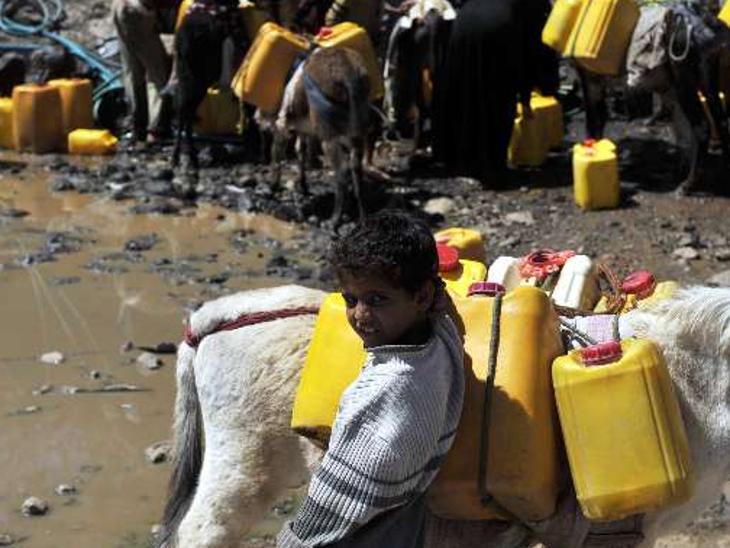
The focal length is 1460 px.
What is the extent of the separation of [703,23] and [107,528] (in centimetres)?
722

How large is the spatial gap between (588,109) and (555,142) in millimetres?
547

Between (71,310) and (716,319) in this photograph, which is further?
(71,310)

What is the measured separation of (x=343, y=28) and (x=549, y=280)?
7.85 meters

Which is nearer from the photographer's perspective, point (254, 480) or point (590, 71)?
point (254, 480)

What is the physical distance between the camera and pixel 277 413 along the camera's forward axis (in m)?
3.98

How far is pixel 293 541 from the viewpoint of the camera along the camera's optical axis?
3216 mm

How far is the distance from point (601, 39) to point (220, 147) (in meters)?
3.68

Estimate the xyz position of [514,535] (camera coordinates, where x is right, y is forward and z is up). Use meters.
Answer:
(0.39, 3.78, -0.68)

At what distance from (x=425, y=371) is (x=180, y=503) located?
135 cm

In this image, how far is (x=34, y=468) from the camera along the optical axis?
6.71 m

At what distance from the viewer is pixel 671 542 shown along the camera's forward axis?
577 centimetres

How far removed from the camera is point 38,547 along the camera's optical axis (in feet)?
19.5

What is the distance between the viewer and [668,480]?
3.45 meters

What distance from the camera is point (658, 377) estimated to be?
346cm

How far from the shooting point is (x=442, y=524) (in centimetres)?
378

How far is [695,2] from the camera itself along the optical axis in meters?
12.6

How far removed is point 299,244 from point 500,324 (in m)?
7.08

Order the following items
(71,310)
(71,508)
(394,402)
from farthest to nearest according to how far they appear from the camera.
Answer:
(71,310), (71,508), (394,402)

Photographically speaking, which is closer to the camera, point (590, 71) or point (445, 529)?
point (445, 529)

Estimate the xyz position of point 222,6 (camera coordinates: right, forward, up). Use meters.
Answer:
(-1.24, 12.68, 2.32)

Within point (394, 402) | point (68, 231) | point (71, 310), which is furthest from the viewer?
point (68, 231)

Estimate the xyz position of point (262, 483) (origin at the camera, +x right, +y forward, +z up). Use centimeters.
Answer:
(-28, 403, -58)
